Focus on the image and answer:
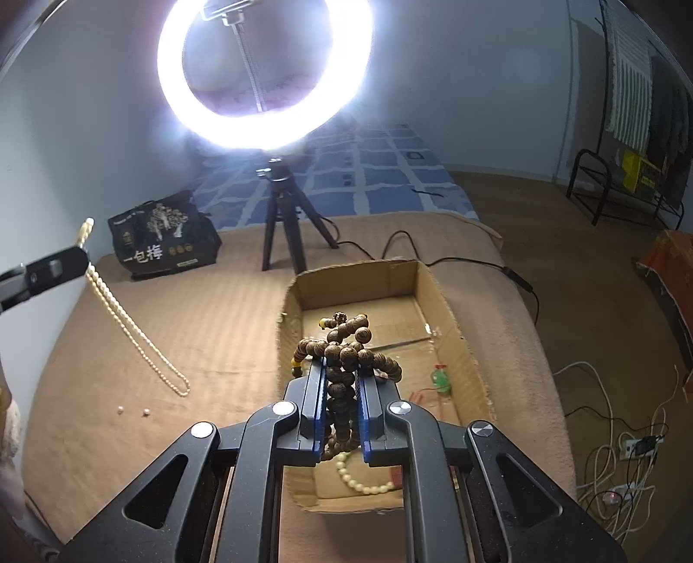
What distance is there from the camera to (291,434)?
7.1 cm

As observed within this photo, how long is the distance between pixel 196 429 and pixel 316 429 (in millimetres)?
37

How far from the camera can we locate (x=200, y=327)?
0.361 metres

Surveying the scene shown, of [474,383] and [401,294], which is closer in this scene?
[474,383]

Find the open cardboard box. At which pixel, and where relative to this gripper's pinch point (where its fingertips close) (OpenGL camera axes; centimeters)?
(437, 298), offset (10.6, 2.5, -15.4)

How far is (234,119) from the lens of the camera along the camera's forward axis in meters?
0.247

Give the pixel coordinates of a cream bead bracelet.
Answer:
(359,488)

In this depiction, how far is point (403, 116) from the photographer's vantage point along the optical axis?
4.082ft

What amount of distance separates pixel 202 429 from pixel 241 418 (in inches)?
9.16

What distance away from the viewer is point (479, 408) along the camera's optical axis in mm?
198

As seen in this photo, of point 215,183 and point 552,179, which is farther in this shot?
point 552,179

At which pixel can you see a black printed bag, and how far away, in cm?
[163, 236], 42.1 cm

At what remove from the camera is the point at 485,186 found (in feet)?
4.209

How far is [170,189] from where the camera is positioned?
0.854 m

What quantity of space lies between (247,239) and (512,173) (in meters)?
1.715

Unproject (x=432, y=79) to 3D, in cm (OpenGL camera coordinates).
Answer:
(49.8, 113.3, -106.0)

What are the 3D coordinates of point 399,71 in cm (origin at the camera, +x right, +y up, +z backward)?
(31.2, 115.5, -104.8)

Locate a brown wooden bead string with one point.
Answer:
[344, 345]

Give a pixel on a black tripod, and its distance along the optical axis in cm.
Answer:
(291, 225), 33.4 cm

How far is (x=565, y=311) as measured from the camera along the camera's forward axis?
2.172ft

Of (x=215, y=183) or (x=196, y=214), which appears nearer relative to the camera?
(x=196, y=214)

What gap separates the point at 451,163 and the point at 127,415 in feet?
5.907

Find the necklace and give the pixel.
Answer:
(130, 328)
